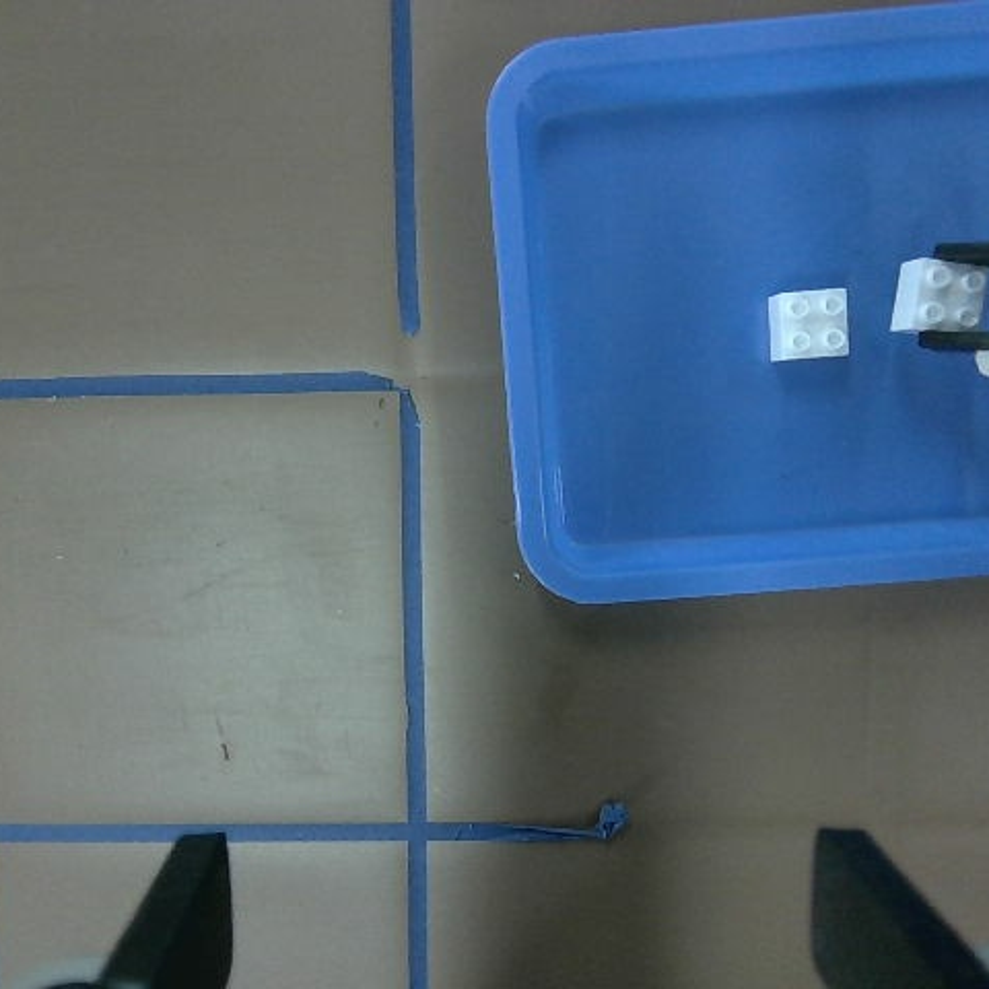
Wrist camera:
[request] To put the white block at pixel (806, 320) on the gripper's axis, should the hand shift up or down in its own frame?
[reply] up
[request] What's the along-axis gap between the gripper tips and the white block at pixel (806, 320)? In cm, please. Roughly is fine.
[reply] 31
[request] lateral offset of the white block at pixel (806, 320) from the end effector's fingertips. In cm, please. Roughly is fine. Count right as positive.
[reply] 16
